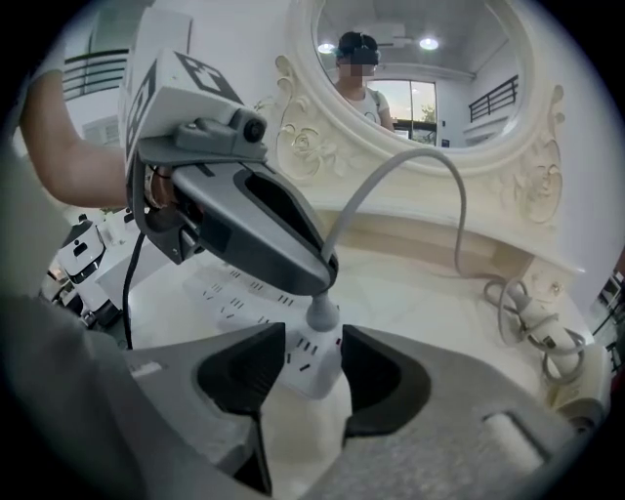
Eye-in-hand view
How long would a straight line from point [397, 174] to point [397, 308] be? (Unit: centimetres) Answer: 23.5 cm
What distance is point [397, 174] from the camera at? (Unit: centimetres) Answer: 23.7 cm
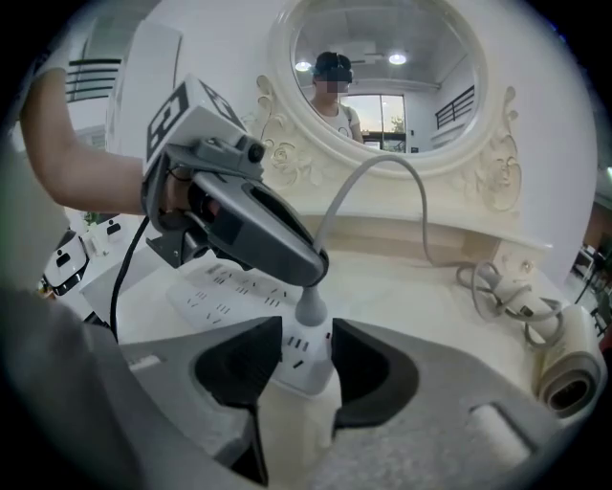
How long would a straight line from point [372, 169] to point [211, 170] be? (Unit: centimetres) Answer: 27.9 cm
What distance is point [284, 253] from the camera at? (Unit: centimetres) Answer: 10.1 cm
